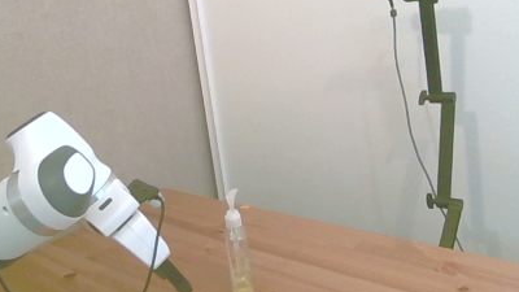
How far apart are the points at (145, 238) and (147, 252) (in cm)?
2.0
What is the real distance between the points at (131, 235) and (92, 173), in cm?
10.0
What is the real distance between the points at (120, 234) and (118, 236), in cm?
0.4
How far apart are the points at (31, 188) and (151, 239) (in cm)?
17.7
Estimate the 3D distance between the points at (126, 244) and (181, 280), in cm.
13.4
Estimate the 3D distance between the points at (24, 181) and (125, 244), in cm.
15.9
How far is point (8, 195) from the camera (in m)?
0.622
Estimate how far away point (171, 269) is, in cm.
77.2
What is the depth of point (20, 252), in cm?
64.9
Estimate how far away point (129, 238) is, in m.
0.698
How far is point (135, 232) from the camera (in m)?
0.701
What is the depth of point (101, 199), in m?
0.725
